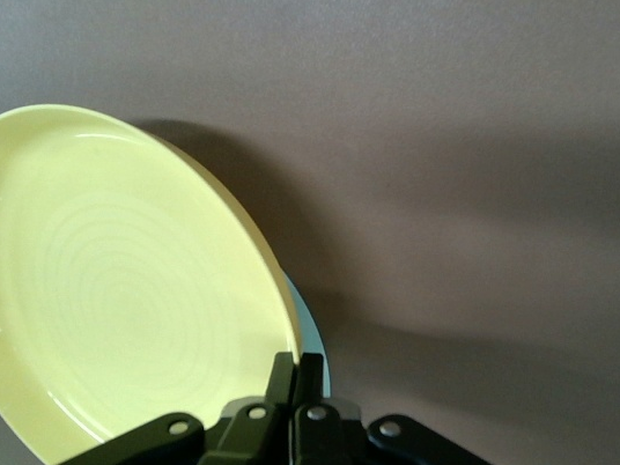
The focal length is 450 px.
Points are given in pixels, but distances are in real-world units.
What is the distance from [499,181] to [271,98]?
89mm

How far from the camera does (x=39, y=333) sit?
219mm

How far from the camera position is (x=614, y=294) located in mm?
150

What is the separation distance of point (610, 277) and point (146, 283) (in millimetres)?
174

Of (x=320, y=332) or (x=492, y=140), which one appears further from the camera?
(x=320, y=332)

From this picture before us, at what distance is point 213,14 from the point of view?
6.61 inches

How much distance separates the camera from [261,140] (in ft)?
0.58

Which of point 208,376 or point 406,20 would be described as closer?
point 406,20

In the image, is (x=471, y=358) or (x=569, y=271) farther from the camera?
(x=471, y=358)

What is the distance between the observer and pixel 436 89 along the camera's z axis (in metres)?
0.15

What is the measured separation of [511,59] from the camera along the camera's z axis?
0.14m

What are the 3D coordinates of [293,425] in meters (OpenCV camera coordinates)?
(-0.004, 0.050, 0.118)

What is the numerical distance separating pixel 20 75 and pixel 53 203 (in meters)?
0.07

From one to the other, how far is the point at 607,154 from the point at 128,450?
0.16 m

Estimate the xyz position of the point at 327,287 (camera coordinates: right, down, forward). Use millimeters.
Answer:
(8, 23, 189)

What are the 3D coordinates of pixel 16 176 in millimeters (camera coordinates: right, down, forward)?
(-119, -23, 186)

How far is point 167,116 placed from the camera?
190mm

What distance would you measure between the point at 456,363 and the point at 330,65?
127mm

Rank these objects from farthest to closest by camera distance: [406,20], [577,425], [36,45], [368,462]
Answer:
[36,45] → [577,425] → [406,20] → [368,462]

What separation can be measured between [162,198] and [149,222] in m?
0.01

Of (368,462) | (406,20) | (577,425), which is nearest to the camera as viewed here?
(368,462)

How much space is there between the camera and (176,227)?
16.9 centimetres

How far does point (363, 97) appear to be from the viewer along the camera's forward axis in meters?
0.16
